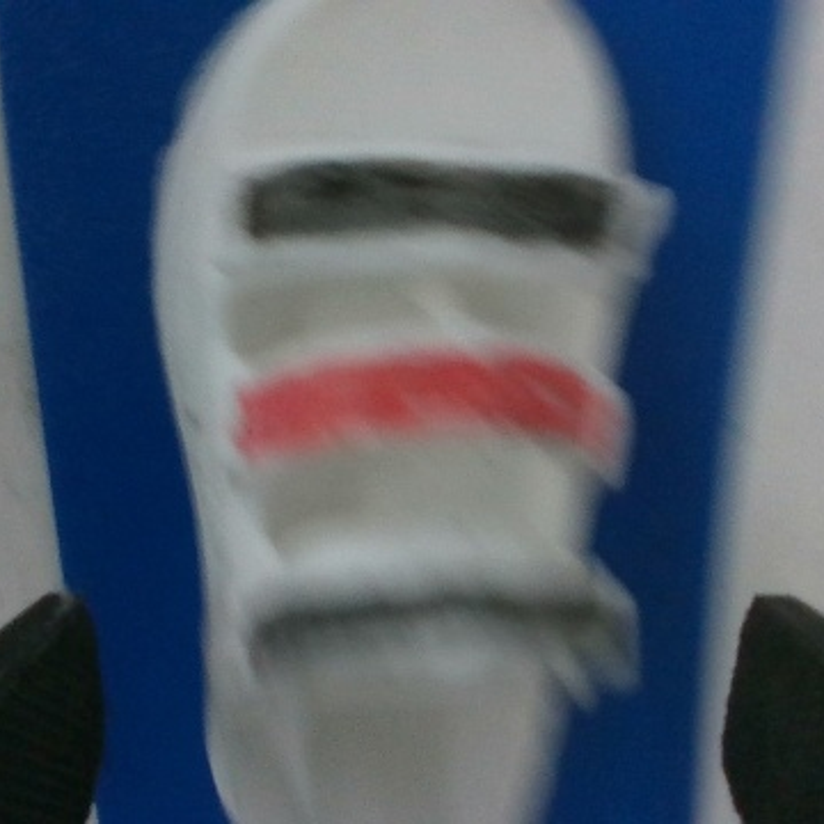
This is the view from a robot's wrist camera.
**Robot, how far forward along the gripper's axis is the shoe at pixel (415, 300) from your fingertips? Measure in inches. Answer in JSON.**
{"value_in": 1.2}

